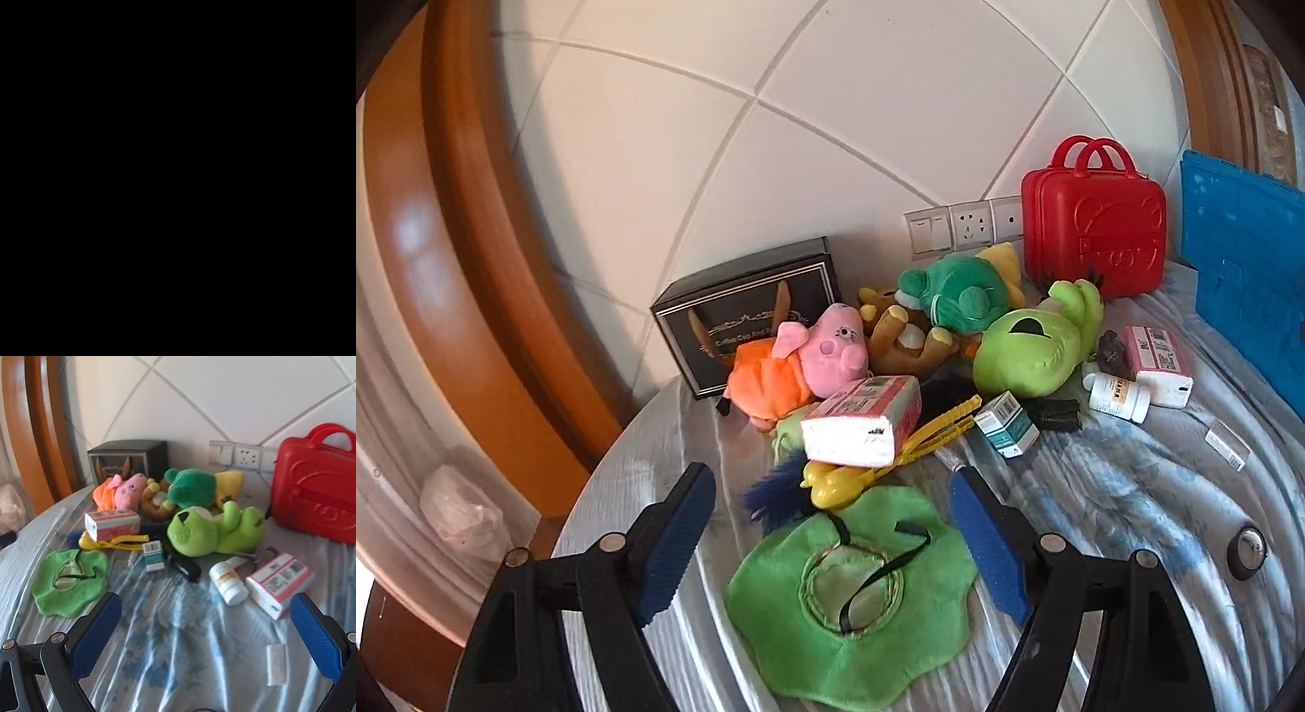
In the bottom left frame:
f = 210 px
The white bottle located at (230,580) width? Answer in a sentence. The width of the white bottle located at (230,580) is 42 millimetres.
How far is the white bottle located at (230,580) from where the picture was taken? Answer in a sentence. Looking through the camera, the white bottle located at (230,580) is about 357 millimetres away.
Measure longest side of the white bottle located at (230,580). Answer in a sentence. Physically, the white bottle located at (230,580) is about 85 millimetres in length.
